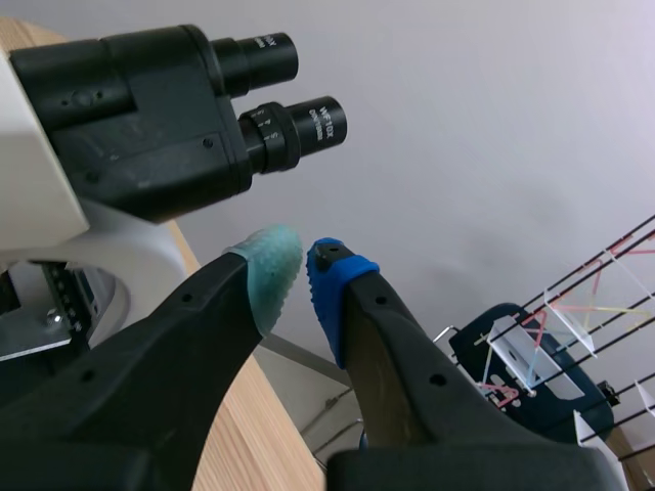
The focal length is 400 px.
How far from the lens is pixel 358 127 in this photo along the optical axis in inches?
42.49

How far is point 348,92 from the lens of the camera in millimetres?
1024

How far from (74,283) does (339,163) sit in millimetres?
940

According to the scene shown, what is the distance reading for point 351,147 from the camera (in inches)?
43.99

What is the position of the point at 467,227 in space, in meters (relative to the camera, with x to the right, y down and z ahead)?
(0.420, -0.050, 1.264)

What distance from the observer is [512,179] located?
45.73 inches

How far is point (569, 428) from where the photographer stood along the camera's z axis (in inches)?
38.88

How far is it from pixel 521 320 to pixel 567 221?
0.466 meters

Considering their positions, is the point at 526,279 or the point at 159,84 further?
the point at 526,279

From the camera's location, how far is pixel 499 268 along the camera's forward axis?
4.448 feet

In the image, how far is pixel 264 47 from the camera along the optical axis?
0.751ft

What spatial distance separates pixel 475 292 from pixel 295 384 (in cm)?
80.9

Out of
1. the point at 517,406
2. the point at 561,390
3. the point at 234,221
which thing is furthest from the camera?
the point at 234,221

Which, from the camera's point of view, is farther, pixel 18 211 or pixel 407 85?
pixel 407 85

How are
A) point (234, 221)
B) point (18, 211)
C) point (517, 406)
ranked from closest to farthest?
point (18, 211), point (517, 406), point (234, 221)

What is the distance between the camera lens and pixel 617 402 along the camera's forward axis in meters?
1.096

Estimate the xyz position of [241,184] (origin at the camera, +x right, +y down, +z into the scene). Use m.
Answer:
(-0.044, -0.028, 0.189)

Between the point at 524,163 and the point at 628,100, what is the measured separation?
11.27 inches

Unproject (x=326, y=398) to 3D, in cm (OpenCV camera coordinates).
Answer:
(-3.0, 66.6, 171.5)

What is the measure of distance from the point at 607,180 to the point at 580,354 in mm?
548

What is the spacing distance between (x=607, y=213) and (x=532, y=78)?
0.517m

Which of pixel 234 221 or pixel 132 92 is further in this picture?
pixel 234 221

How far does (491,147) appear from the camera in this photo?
1108 millimetres
